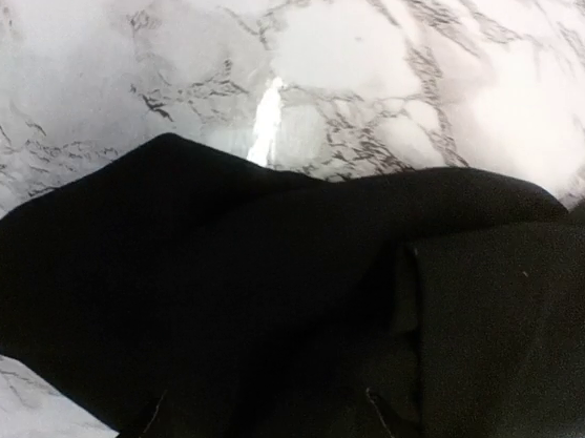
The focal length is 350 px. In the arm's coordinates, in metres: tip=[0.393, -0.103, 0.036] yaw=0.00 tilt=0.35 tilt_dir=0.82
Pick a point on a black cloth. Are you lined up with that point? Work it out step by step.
Black cloth: at (388, 322)
Where the gripper would land: (258, 393)
Gap right in the image ≈ 0.039 m
Gap up in the image ≈ 0.023 m
Image right, in the arm's axes = (cos(yaw), sin(yaw)) = (cos(0.00), sin(0.00)) = (1.000, 0.000)
Image up, in the arm's axes = (-sin(yaw), cos(yaw)) = (0.000, 1.000)
Move = gap right · image right + gap up · image up = 0.039 · (1.000, 0.000) + 0.023 · (0.000, 1.000) = (0.039, 0.023) m
Goal = tip + move = (0.393, -0.103) + (0.039, 0.023) = (0.432, -0.080) m
Distance to move = √(0.039² + 0.023²) = 0.045 m
Lined up (within 0.02 m)? 0.045 ≥ 0.02, so no
